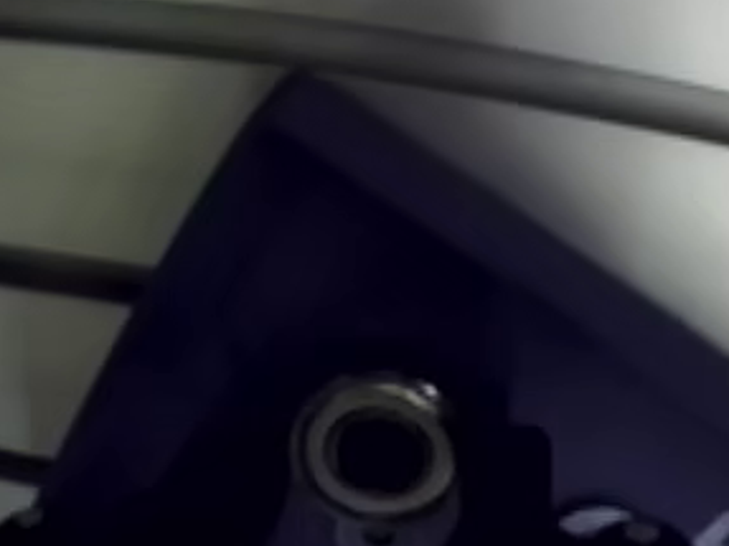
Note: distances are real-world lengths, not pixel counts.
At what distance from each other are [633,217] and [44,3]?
11.4cm

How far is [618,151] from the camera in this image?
0.161m

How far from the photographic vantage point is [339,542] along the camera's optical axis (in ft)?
0.639

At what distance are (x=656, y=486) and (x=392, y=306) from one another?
6.4 cm

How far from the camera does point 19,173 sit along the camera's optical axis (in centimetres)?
17.7

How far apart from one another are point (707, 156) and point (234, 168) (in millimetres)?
79

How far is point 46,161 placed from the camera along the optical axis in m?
0.176

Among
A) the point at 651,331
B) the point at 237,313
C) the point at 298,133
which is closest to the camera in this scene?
the point at 298,133

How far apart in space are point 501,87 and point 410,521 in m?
0.084

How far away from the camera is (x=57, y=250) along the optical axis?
183 millimetres

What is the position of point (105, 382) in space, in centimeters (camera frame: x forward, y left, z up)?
(16.5, 4.5, -1.8)

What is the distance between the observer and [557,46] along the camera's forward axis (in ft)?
0.506

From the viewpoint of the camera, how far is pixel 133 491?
20.0cm

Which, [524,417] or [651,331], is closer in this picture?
[651,331]

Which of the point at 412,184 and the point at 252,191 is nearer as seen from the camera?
the point at 412,184

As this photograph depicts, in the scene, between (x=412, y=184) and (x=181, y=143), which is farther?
(x=181, y=143)

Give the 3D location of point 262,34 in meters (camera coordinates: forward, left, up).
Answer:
(0.165, 0.018, 0.041)

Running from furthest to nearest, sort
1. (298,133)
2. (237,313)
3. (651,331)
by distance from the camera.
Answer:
(237,313) → (651,331) → (298,133)

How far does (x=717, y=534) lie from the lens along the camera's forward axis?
0.604 feet

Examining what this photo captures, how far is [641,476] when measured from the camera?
0.181m

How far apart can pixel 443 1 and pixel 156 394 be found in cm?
9.1

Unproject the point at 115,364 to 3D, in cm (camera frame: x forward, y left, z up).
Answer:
(16.5, 4.3, -1.5)

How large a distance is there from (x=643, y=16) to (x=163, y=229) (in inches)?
3.66
